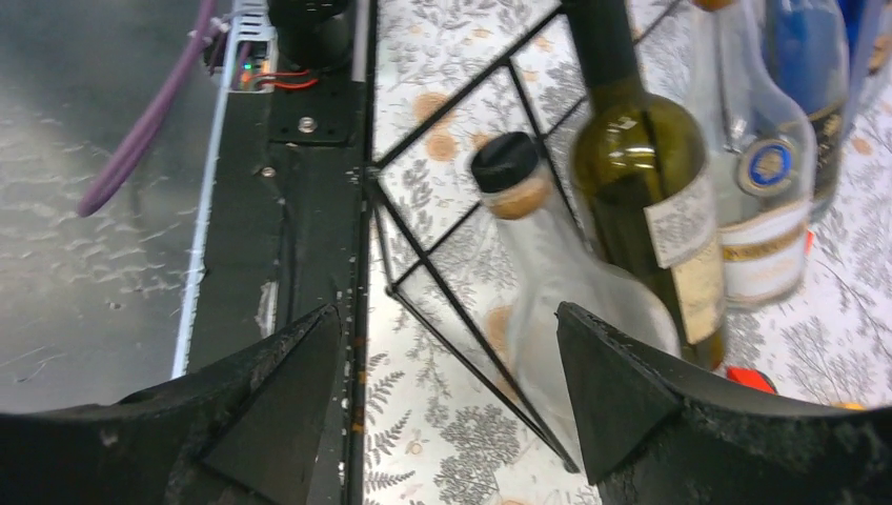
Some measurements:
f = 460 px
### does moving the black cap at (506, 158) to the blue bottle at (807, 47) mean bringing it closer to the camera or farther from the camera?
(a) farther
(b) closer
a

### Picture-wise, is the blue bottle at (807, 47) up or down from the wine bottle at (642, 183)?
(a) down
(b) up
b

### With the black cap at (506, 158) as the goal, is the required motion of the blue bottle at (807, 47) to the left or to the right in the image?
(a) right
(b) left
b

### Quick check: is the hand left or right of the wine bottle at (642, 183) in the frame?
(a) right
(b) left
b

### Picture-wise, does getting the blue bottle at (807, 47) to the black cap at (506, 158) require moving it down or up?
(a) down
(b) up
a

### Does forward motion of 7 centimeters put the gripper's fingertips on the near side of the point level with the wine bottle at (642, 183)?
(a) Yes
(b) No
a

